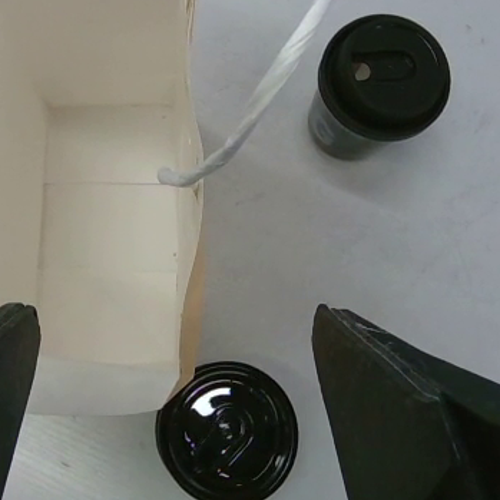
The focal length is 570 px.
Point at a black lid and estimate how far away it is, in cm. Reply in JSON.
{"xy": [228, 427], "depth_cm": 37.2}
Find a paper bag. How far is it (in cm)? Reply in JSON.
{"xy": [12, 108], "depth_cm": 36.4}
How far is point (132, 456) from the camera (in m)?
0.406
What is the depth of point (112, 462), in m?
0.405
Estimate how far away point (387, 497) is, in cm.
9.5
